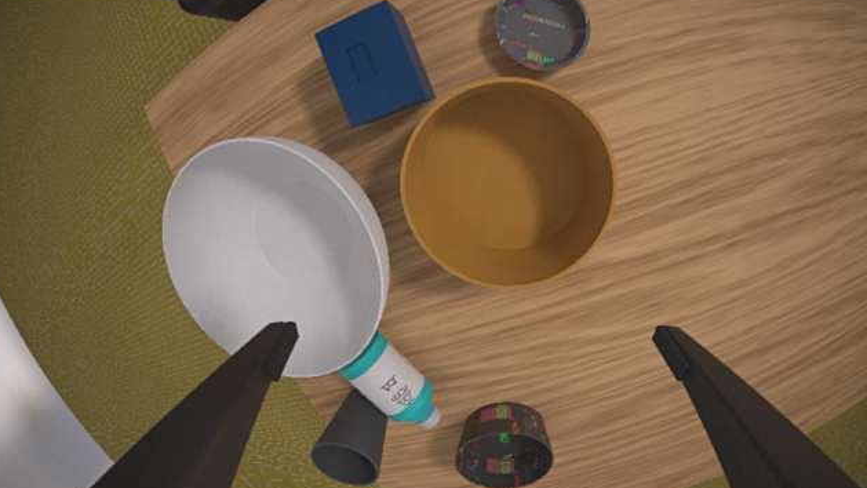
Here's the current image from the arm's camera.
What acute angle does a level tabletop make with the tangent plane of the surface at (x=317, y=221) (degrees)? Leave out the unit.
0
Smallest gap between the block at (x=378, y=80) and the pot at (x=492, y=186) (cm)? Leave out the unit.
1
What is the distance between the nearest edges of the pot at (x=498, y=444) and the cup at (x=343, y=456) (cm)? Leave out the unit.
9
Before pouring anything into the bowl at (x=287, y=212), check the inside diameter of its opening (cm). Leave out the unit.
23
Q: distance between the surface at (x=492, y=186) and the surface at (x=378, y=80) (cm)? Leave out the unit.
14
